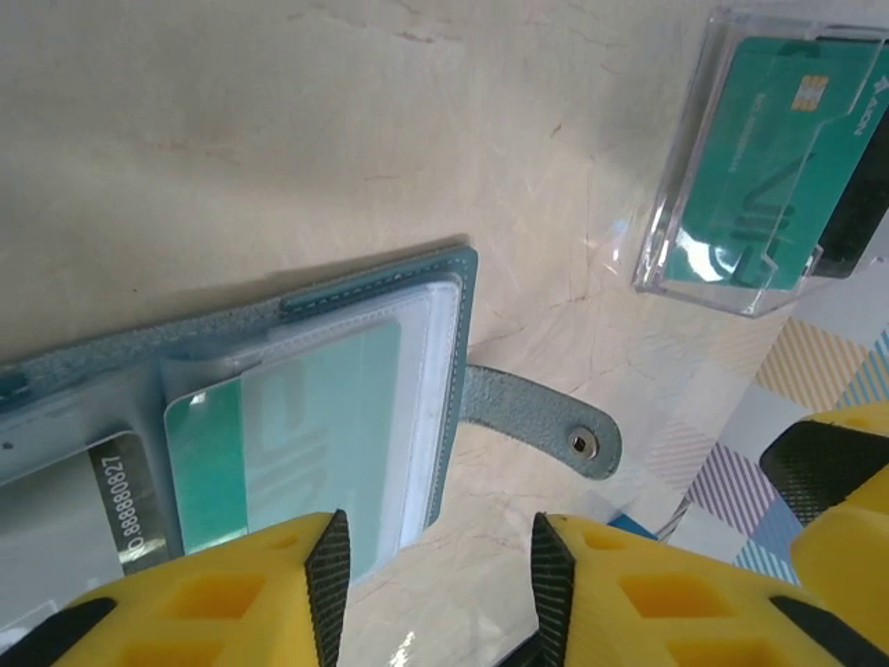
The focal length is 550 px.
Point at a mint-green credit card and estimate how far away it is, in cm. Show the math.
Position in the image: (785, 145)
Opposite edges: (743, 286), (823, 41)
Apparent size = sqrt((823 - 743)^2 + (286 - 41)^2) = 258 px
Physical size ≈ 8.8 cm
Depth = focal length * physical size / apparent size = 550 * 8.8 / 258 = 18.8 cm
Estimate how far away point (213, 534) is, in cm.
11.2
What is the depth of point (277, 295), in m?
0.110
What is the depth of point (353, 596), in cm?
19.2
